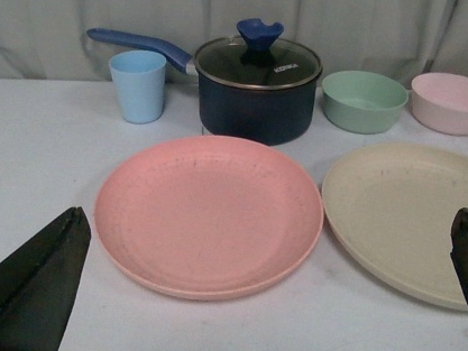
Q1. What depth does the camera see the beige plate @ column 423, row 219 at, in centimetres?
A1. approximately 46.1 centimetres

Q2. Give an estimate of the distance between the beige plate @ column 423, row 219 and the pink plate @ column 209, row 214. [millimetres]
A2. approximately 222 millimetres

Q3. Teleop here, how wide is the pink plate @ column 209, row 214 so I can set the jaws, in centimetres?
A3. approximately 21.7 centimetres

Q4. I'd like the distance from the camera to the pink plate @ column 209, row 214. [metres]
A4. approximately 0.464 metres

